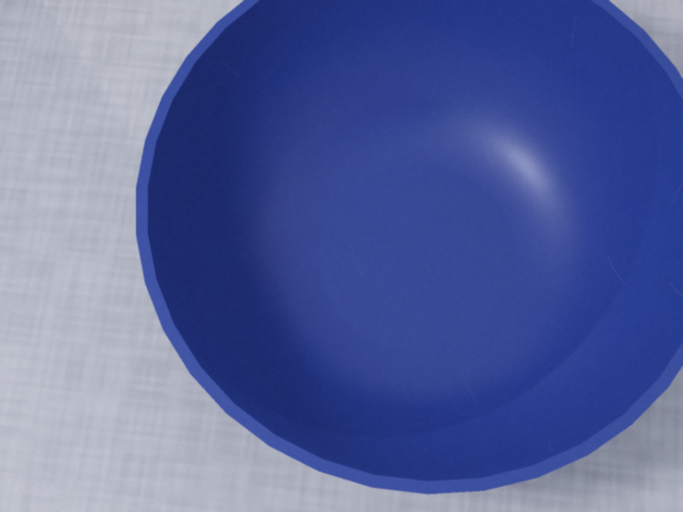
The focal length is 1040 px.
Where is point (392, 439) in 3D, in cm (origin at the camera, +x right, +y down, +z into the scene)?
(1.4, 4.9, 27.7)

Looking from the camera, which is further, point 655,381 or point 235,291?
point 235,291

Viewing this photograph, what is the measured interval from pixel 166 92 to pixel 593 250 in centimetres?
12.9

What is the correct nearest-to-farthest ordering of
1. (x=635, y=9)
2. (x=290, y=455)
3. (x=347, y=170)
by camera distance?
(x=290, y=455)
(x=347, y=170)
(x=635, y=9)

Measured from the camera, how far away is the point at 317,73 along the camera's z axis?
0.309 m

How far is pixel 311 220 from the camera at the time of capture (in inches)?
12.38

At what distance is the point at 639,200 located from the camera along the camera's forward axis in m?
0.291

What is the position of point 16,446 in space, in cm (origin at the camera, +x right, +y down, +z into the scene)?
(-9.3, 5.5, 29.9)

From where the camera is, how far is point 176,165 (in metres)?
0.281

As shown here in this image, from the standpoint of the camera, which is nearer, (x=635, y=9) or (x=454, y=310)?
(x=454, y=310)

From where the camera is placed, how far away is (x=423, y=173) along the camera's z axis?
319 millimetres

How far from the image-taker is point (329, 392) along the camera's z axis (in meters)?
0.289

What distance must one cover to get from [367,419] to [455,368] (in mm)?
33

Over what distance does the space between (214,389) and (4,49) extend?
0.156 metres

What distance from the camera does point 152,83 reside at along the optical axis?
335 mm

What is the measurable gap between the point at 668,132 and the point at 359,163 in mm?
91

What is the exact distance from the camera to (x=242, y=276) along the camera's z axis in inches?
11.73

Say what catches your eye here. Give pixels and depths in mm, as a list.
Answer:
- bowl (421, 232): 314 mm
